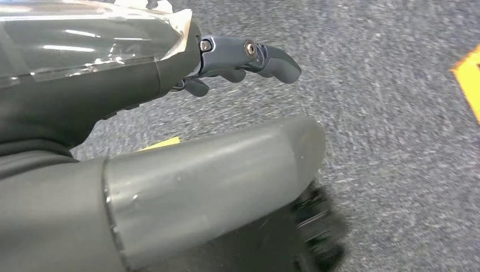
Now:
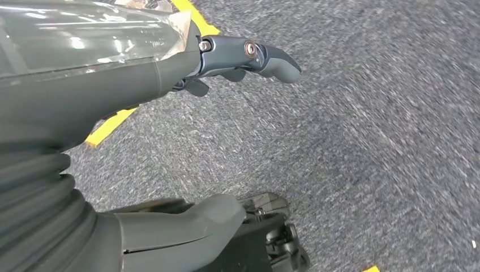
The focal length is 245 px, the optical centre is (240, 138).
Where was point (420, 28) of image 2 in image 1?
out of view
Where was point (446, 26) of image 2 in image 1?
out of view
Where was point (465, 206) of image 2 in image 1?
out of view
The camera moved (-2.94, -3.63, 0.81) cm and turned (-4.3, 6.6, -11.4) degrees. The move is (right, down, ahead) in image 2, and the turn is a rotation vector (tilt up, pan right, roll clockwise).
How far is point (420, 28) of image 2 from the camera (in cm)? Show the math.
Match in image 1: out of view, so can't triangulate
Depth by eye: about 29.0 cm
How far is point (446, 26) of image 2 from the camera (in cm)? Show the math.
Match in image 1: out of view, so can't triangulate
Depth by eye: about 28.6 cm
